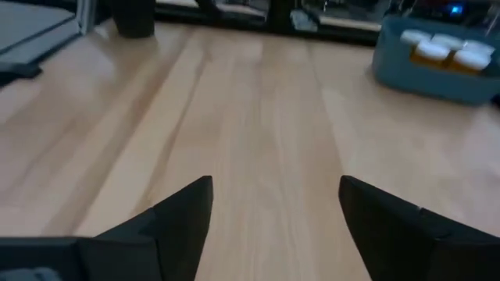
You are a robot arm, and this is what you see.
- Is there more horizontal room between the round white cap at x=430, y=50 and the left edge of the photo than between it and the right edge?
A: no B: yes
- B
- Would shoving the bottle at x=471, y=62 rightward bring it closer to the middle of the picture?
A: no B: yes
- A
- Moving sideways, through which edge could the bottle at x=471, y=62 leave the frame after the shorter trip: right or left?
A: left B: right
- B
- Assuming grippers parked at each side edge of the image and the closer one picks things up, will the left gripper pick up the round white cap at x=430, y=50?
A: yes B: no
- B
